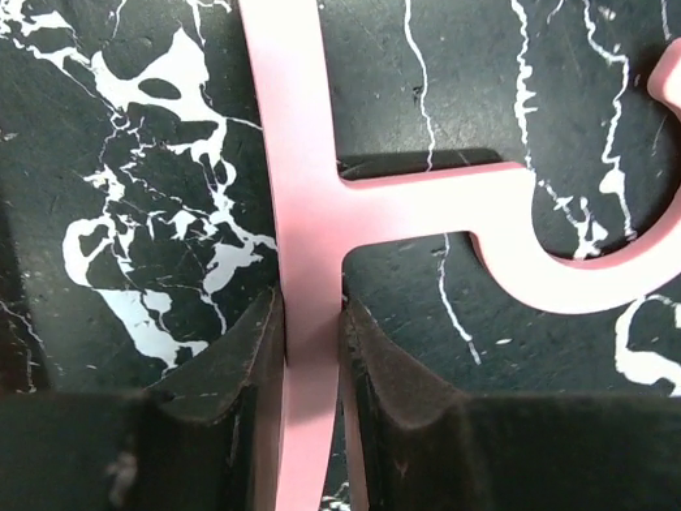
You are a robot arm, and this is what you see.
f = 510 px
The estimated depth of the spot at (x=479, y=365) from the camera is 16.8 cm.
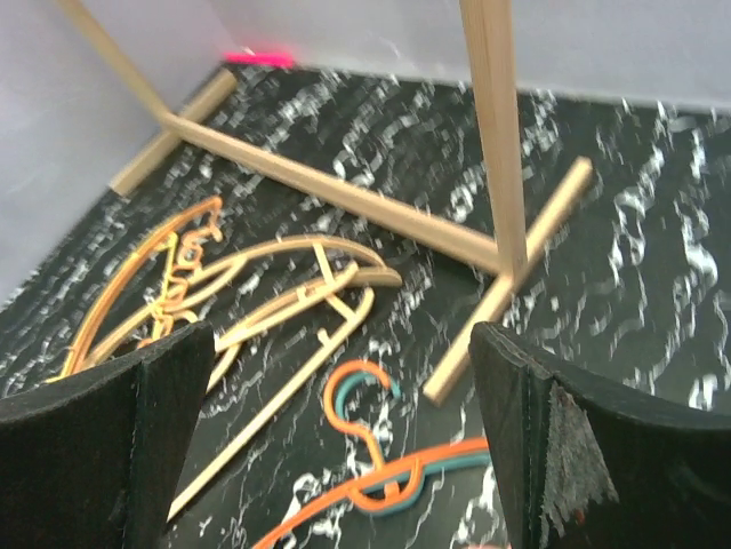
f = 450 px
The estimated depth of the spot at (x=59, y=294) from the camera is 62.5 cm.
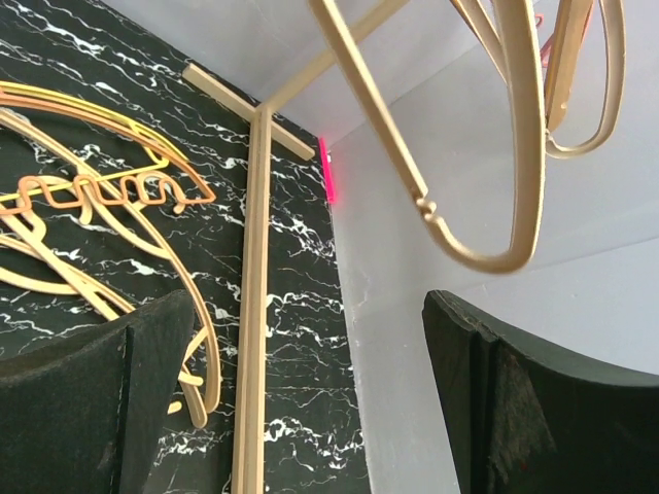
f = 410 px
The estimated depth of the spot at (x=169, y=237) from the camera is 49.3 cm.
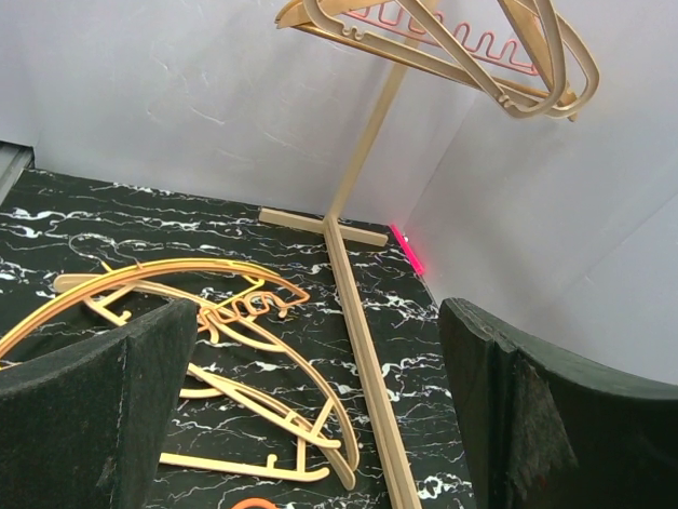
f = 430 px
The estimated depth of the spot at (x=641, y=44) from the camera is 56.9 cm.
